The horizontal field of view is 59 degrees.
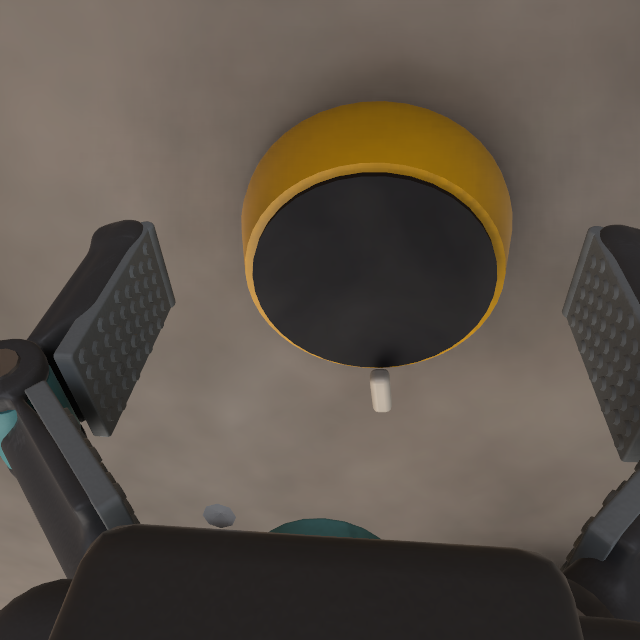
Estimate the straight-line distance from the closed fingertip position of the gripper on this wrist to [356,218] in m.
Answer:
0.013

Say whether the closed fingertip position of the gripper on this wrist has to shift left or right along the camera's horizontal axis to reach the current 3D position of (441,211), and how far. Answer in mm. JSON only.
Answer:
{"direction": "right", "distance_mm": 19}

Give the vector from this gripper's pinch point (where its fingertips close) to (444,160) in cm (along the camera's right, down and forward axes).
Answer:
(2.0, -2.5, 0.2)

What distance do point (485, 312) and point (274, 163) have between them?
0.070 meters

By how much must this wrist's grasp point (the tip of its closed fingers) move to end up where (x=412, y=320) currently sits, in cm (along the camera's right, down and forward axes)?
(1.6, 1.3, 2.7)

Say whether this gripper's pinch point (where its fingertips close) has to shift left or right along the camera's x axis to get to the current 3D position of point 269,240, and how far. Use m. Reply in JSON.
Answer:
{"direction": "left", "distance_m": 0.023}

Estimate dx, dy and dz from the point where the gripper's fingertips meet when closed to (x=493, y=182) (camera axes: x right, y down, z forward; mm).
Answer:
(35, -22, 12)

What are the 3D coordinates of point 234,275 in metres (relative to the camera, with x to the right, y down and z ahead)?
(-0.029, -0.015, 0.190)

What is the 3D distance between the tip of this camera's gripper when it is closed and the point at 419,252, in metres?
0.019

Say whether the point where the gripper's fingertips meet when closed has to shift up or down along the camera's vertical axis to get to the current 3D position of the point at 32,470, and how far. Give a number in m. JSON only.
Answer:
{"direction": "down", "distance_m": 0.037}

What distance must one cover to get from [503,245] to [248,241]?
6.6 cm

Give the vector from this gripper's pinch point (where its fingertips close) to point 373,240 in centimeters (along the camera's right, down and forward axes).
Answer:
(0.3, -0.7, 0.9)

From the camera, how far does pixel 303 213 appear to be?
14.1 cm

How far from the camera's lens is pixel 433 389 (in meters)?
0.220

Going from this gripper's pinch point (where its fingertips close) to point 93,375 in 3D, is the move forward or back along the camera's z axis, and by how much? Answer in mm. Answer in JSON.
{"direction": "back", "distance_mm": 29}

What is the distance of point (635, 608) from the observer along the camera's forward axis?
0.072m

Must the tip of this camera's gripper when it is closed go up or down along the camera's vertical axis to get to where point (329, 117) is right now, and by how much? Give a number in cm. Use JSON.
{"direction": "up", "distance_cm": 3.9}

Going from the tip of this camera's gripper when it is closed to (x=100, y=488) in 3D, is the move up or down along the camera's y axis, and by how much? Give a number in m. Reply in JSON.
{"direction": "down", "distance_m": 0.037}

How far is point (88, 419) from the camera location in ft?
0.367

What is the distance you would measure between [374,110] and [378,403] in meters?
0.085
